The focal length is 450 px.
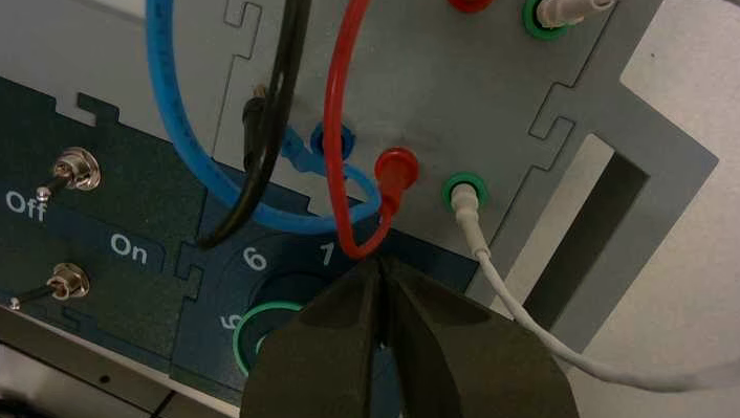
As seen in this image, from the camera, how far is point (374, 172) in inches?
5.71

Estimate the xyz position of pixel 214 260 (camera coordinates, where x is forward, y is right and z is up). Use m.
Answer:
(0.168, -0.060, -0.020)

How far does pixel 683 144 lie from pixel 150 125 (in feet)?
0.548

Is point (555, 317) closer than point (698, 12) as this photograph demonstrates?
Yes

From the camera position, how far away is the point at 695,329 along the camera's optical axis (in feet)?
0.809

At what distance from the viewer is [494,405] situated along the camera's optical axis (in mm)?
71

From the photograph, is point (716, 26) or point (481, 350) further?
point (716, 26)

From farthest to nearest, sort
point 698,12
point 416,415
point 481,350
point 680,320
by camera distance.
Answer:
point 680,320
point 698,12
point 416,415
point 481,350

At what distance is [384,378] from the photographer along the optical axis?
17.7 cm

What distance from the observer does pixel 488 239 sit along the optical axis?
148 millimetres

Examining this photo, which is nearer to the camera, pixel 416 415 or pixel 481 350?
pixel 481 350

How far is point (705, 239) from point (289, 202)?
0.208 meters

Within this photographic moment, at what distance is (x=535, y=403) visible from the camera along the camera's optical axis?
0.234 feet

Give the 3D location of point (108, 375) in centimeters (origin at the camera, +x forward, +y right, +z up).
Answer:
(46.0, -27.7, -17.6)

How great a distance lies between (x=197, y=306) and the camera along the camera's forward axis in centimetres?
17.8

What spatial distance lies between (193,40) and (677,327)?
0.274m

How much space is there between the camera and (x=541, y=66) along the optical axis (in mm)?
126

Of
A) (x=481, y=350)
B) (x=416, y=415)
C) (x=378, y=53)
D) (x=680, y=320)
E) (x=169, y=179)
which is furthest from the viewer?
(x=680, y=320)

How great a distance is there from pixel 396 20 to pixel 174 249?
0.117 meters

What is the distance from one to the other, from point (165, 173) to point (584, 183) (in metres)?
0.153

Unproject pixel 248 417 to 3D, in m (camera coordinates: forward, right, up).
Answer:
(0.069, -0.019, -0.033)

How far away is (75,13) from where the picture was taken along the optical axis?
13.9 cm

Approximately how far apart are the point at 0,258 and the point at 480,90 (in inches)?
8.16
